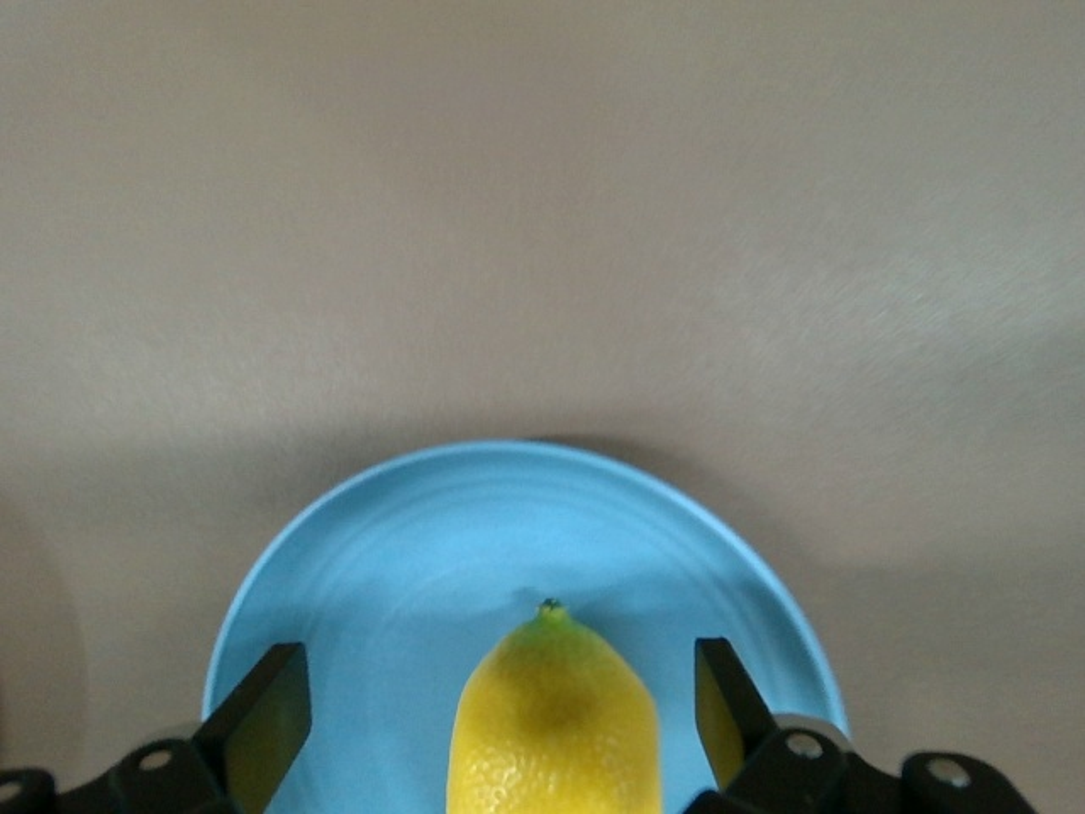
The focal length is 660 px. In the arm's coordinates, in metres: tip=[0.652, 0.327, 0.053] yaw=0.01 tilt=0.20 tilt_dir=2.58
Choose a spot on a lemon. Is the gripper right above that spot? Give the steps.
Lemon: at (555, 733)
Going straight down, the gripper lands at: (530, 604)
Offset right in the picture ≈ 0.013 m
Offset up in the picture ≈ -0.020 m
Picture right, in the arm's axes = (cos(yaw), sin(yaw)) = (cos(0.01), sin(0.01)) = (1.000, 0.010)
Picture up, in the arm's axes = (-sin(yaw), cos(yaw)) = (-0.010, 1.000)
Move = offset right × picture right + offset up × picture up = 0.013 × (1.000, 0.010) + (-0.020) × (-0.010, 1.000) = (0.013, -0.020) m
Target = tip + move = (0.652, 0.327) + (0.013, -0.020) = (0.665, 0.307) m
Length of the move = √(0.013² + (-0.020)²) = 0.024 m
Lined up (within 0.02 m)? 0.024 ≥ 0.02, so no
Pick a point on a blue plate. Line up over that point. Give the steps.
Blue plate: at (419, 560)
Going straight down, the gripper lands at: (530, 604)
Offset right in the picture ≈ -0.038 m
Offset up in the picture ≈ 0.010 m
Picture right, in the arm's axes = (cos(yaw), sin(yaw)) = (cos(0.01), sin(0.01)) = (1.000, 0.010)
Picture up, in the arm's axes = (-sin(yaw), cos(yaw)) = (-0.010, 1.000)
Move = offset right × picture right + offset up × picture up = -0.038 × (1.000, 0.010) + 0.010 × (-0.010, 1.000) = (-0.038, 0.010) m
Target = tip + move = (0.652, 0.327) + (-0.038, 0.010) = (0.614, 0.337) m
Length of the move = √((-0.038)² + 0.010²) = 0.039 m
Lined up already (within 0.02 m)? 0.039 ≥ 0.02, so no
